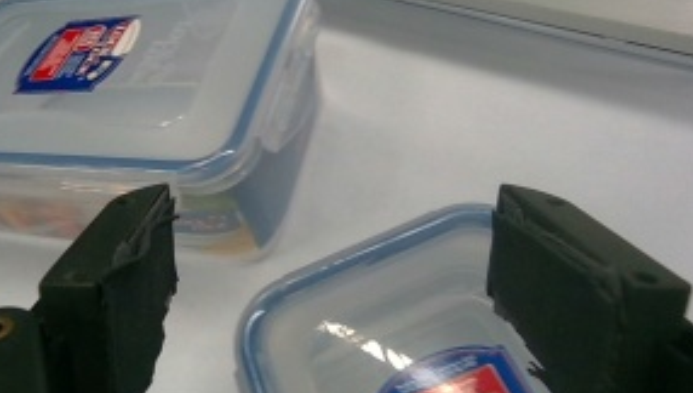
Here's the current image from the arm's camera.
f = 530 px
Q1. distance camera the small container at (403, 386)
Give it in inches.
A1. 5.2

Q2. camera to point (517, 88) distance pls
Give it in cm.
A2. 26.5

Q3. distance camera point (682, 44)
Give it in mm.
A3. 250

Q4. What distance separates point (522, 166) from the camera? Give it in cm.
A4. 23.7

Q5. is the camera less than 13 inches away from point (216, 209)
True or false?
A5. True.

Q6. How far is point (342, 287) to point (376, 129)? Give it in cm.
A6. 12.5

